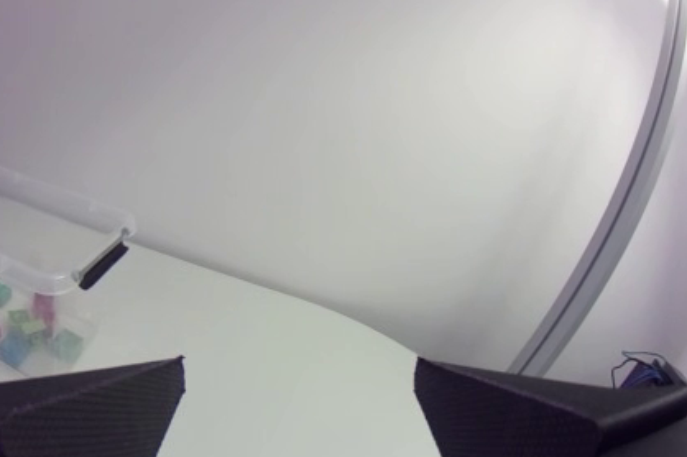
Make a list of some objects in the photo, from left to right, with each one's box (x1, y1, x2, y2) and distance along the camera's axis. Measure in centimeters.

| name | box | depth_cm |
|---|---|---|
| green cube | [18, 319, 48, 347] | 31.1 |
| red cube | [31, 294, 54, 322] | 29.2 |
| green cube | [49, 329, 84, 363] | 40.9 |

